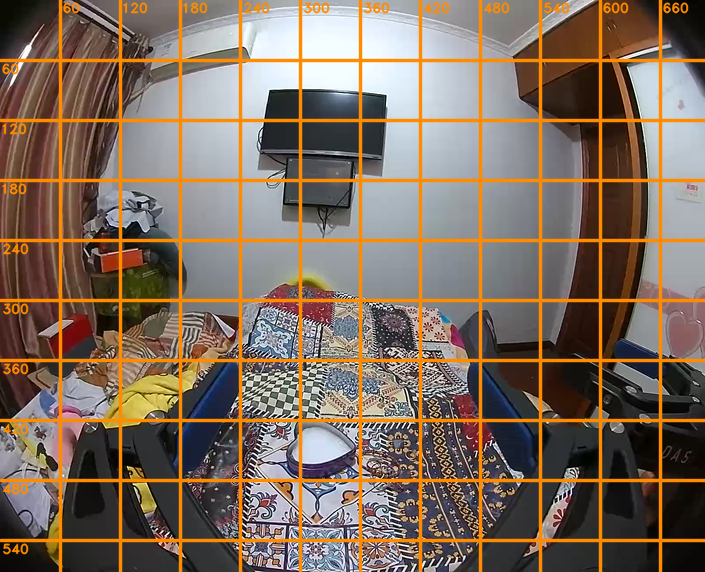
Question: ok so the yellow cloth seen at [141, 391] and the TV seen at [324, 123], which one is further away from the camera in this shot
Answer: the TV

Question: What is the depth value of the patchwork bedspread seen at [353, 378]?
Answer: ~2 ft

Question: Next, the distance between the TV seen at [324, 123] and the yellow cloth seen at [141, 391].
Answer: ~5 ft

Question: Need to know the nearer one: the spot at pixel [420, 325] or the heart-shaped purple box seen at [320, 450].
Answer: the heart-shaped purple box seen at [320, 450]

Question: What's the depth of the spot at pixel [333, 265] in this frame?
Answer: ~6 ft

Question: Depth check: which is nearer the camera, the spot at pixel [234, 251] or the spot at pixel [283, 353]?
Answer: the spot at pixel [283, 353]

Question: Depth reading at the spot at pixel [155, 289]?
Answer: ~5 ft

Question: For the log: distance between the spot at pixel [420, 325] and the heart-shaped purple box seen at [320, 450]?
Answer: ~2 ft

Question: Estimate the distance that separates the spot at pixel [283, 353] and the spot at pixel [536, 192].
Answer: ~7 ft

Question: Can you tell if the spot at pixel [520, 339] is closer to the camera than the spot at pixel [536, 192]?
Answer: no

